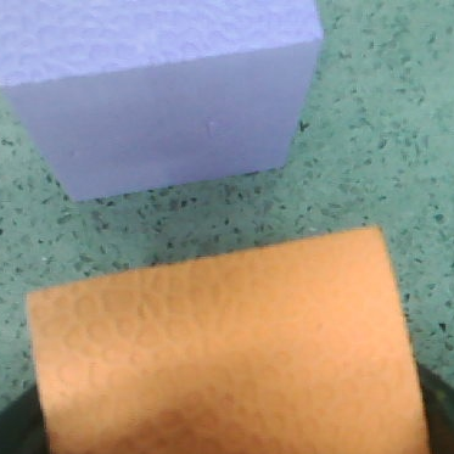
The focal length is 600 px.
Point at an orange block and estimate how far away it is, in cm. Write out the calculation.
Position in the image: (230, 396)
Opposite edges: (51, 451), (422, 402)
Apparent size = √((422 − 51)² + (451 − 402)²) = 374 px
True size ≈ 5.8 cm
Depth = focal length × true size / apparent size = 600 × 5.8 / 374 = 9.3 cm
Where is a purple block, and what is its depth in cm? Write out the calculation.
Position in the image: (135, 94)
Opposite edges: (9, 99), (303, 99)
Apparent size = 303 − 9 = 294 px
True size ≈ 6.0 cm
Depth = focal length × true size / apparent size = 600 × 6.0 / 294 = 12.2 cm
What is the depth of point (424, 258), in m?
0.162
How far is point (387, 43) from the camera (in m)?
0.178
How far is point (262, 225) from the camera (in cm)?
16.3
